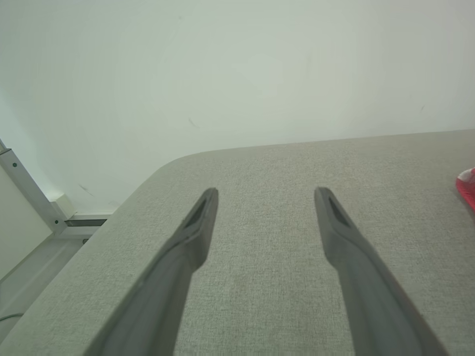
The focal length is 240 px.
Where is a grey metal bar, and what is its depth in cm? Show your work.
Pixel: (9, 161)
Edges: (1, 151), (62, 231)
Span in pixels = √((62 − 1)² + (231 − 151)²) = 101 px
Real span ≈ 33.2 cm
Depth = focal length × real span ÷ span in pixels = 240 × 33.2 ÷ 101 = 78.9 cm
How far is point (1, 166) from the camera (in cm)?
74.8
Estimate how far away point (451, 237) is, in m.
0.23
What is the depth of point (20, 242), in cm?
78.1
